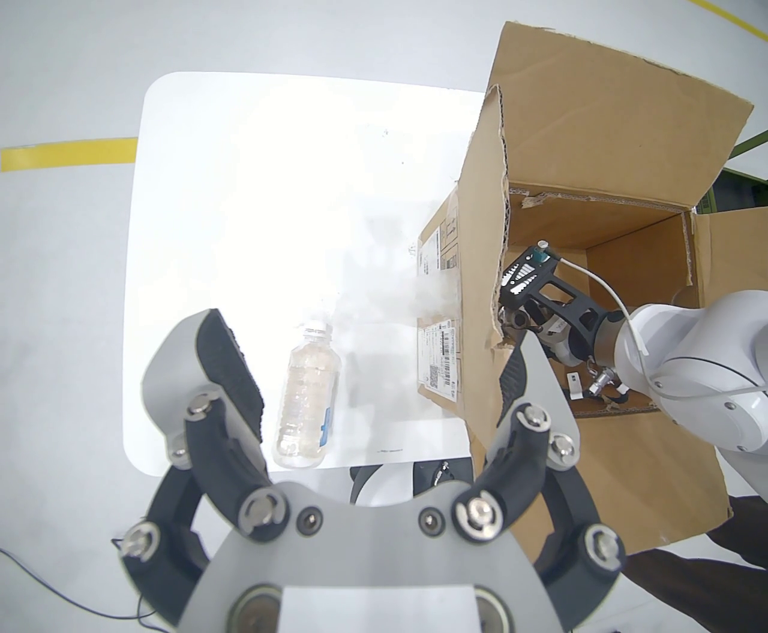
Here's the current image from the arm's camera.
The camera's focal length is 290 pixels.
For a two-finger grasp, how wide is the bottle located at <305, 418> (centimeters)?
approximately 6 cm

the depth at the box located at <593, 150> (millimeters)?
approximately 270 mm

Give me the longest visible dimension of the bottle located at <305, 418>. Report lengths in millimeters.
approximately 188 mm

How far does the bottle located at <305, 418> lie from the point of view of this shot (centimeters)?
approximately 35 cm

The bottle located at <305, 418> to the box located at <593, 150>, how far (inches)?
approximately 17 in

